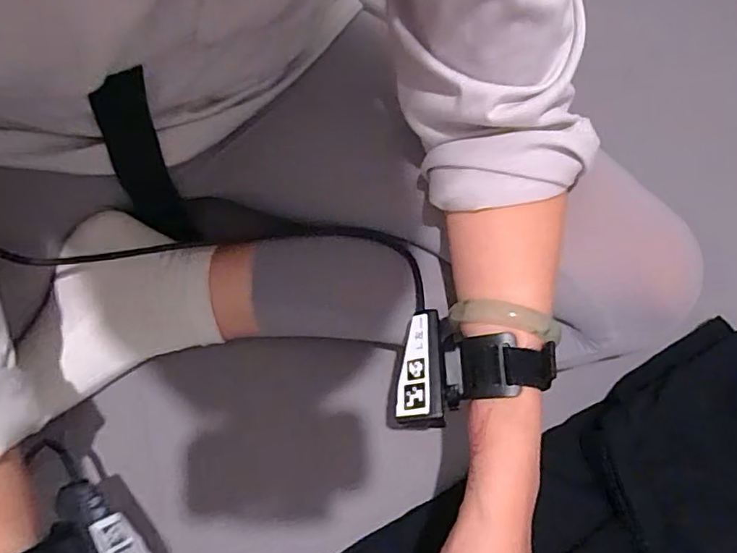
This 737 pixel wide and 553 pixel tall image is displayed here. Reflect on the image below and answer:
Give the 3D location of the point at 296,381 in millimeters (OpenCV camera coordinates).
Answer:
(-53, 83, 463)

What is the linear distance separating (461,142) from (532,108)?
5.0cm

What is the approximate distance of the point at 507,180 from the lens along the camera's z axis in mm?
312

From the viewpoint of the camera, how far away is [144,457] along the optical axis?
1.450 ft

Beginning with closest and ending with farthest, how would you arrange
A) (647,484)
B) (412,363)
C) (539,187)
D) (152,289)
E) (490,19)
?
1. (490,19)
2. (539,187)
3. (412,363)
4. (647,484)
5. (152,289)

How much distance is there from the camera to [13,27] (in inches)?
9.54

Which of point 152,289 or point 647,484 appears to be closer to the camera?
point 647,484

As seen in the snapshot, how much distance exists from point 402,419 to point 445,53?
0.705 feet

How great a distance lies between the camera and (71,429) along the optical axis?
1.459ft

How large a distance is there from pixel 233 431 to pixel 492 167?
283 millimetres

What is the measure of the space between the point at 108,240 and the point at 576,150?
0.351 metres

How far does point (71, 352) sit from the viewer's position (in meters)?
0.436

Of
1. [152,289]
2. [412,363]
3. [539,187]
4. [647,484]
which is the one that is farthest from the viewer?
[152,289]

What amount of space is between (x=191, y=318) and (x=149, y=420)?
81 mm

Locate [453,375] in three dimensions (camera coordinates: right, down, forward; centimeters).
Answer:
(5.4, 6.0, 34.0)

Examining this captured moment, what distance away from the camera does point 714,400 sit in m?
0.418

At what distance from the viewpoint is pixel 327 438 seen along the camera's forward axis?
0.438 metres

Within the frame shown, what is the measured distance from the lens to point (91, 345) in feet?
1.442

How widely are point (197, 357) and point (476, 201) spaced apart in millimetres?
273

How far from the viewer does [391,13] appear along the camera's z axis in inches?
12.60

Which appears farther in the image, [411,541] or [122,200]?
[122,200]

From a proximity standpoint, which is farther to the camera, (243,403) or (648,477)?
(243,403)

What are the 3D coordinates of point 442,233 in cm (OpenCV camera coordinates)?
(5.4, -3.1, 38.4)
